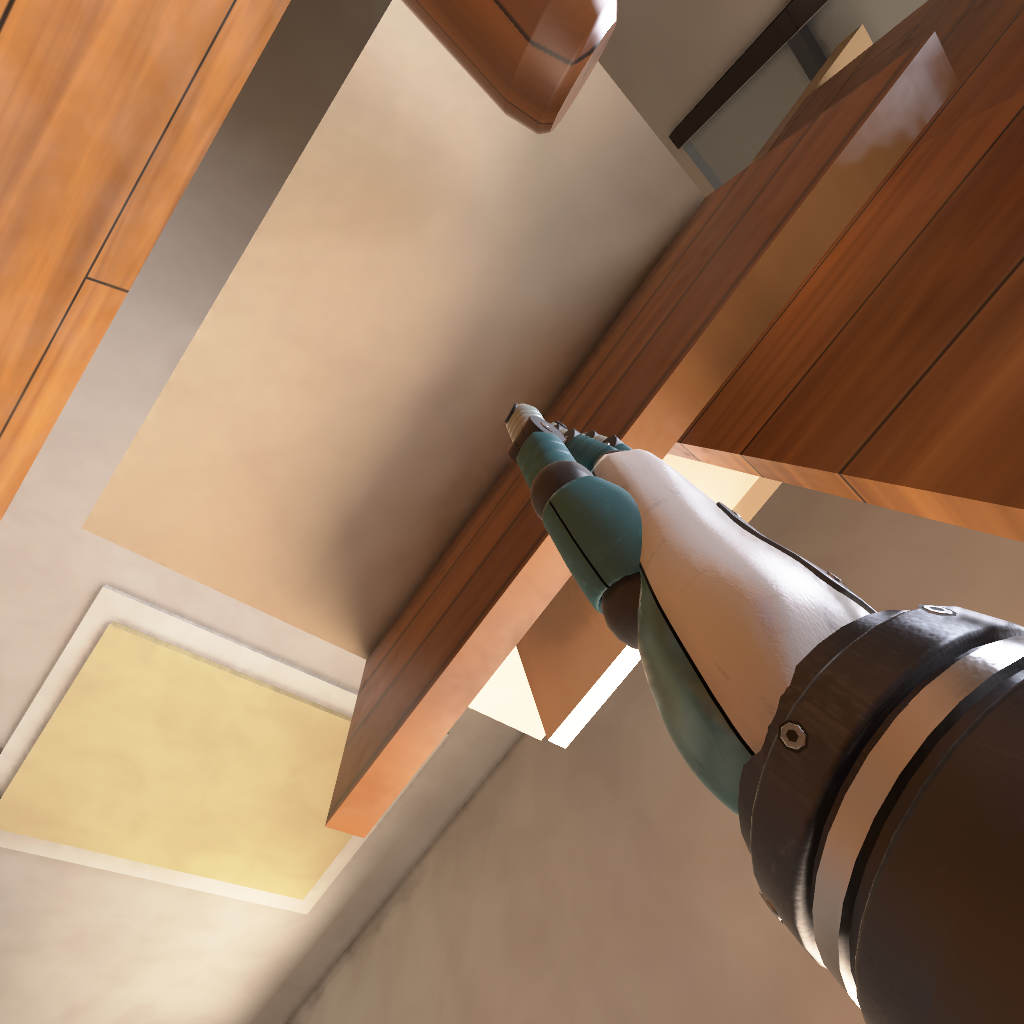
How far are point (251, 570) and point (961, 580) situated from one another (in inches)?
71.50

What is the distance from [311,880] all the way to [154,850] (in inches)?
32.51

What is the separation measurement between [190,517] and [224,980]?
3.660 meters

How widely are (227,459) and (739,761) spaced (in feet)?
2.349

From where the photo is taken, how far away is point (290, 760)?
202.3 centimetres

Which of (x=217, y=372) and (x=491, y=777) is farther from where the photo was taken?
(x=491, y=777)

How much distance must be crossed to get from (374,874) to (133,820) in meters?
1.338

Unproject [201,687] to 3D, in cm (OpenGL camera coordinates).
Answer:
(-144.5, -81.7, -182.3)

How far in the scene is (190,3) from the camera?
0.281 meters

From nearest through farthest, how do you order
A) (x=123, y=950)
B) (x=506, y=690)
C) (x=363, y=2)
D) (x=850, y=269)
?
1. (x=850, y=269)
2. (x=506, y=690)
3. (x=363, y=2)
4. (x=123, y=950)

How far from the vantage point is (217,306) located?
1.763 ft

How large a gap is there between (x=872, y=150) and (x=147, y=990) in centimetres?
450.4

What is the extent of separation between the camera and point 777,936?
41.26 inches

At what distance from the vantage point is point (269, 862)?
218.1cm

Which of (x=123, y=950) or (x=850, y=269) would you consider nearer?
(x=850, y=269)

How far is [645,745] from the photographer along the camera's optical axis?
1.656 m

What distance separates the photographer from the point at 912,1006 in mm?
40

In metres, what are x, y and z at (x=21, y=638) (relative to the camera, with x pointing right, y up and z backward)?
(-2.083, -0.537, -1.663)

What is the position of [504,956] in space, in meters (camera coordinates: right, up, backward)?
(-0.031, -1.863, -1.642)

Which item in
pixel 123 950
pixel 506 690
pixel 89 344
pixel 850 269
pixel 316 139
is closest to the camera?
pixel 89 344

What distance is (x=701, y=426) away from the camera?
46.4cm

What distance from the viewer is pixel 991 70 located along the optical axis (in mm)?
401
